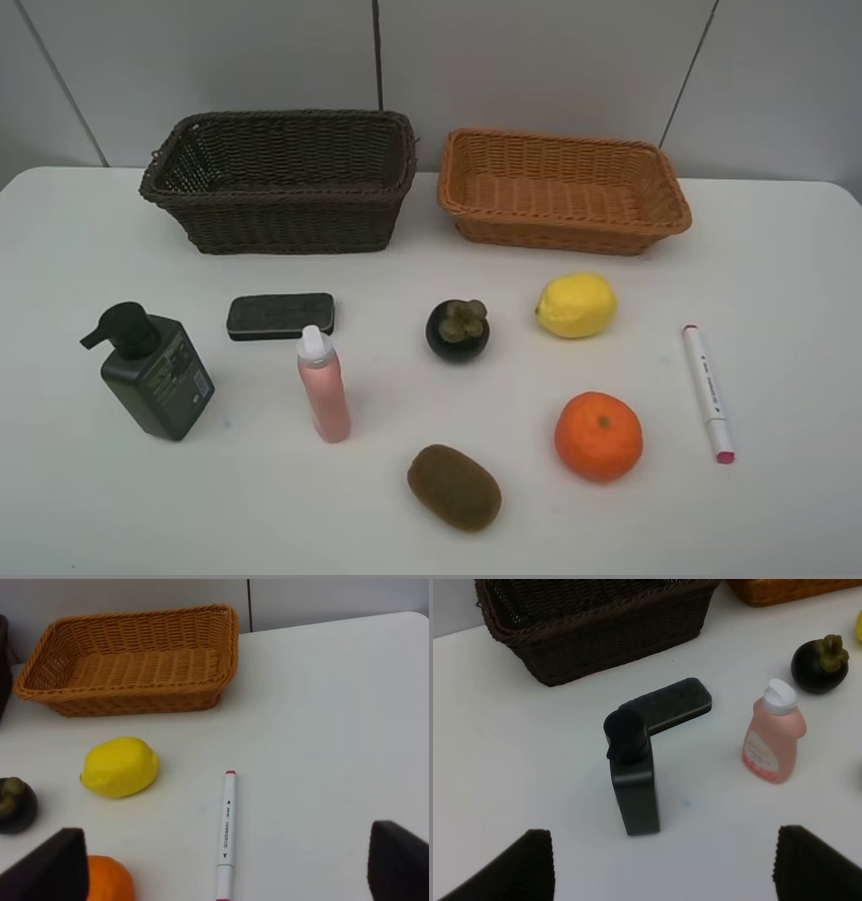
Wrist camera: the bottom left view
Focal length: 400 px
Determine whether the marker @ x=227, y=831 is within 600 mm of the end-effector fingertips. (yes/no)
yes
